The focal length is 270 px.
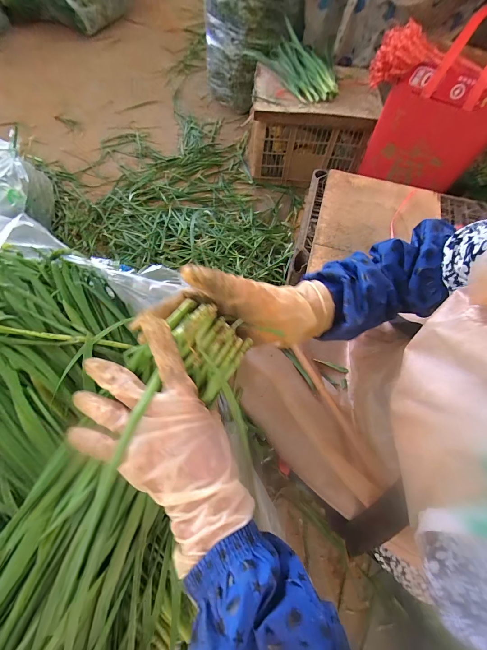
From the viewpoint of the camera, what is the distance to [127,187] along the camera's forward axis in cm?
109.4

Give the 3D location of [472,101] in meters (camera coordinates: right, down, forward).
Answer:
(0.571, -0.558, 0.665)

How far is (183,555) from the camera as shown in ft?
0.63

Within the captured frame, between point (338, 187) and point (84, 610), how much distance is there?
0.88 m

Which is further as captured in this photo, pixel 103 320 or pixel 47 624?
pixel 103 320

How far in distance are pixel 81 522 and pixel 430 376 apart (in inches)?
13.04

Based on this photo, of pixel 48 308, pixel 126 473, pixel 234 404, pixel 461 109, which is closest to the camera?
pixel 126 473

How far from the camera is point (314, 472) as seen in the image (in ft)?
1.04

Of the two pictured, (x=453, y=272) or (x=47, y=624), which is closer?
(x=47, y=624)

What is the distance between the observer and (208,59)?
133.8cm

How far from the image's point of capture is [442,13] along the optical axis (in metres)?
0.97

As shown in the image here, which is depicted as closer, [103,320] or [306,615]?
[306,615]

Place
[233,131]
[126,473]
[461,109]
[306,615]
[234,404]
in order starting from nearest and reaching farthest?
[306,615] → [126,473] → [234,404] → [461,109] → [233,131]

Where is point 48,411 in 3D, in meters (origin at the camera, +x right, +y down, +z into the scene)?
(-0.225, 0.100, 0.308)

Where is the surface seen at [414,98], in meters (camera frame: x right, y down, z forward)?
(0.469, -0.623, 0.732)

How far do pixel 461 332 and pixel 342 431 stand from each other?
0.18 meters

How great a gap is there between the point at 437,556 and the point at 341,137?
1182 millimetres

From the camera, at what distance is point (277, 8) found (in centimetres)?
113.6

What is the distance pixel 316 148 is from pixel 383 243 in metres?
0.90

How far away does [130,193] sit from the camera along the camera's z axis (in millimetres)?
1065

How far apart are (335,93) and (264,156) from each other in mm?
299

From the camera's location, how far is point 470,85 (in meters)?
0.65

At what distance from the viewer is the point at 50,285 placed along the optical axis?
1.143ft
